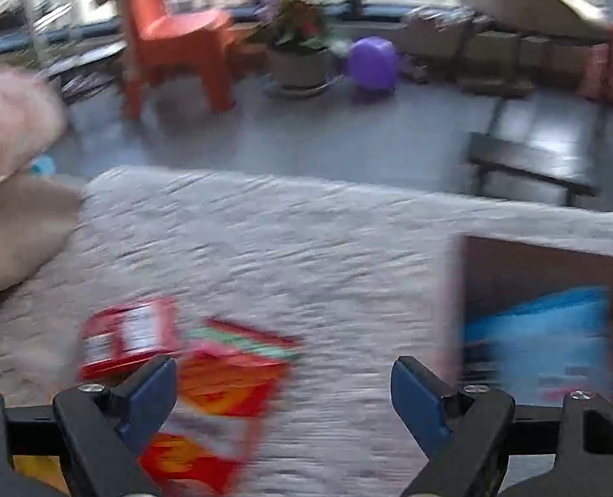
- Tell me if point 249,258 is farther away than point 439,73.
- no
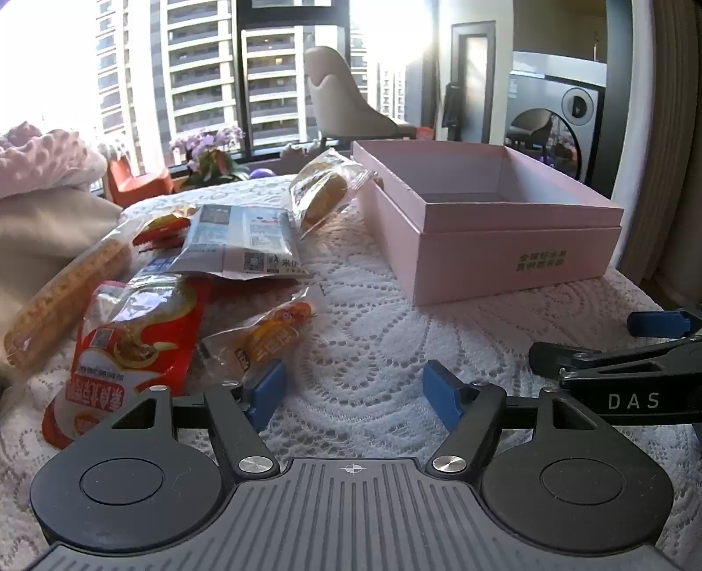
- Tell me if point 585,244 is farther away than point 271,461.
- yes
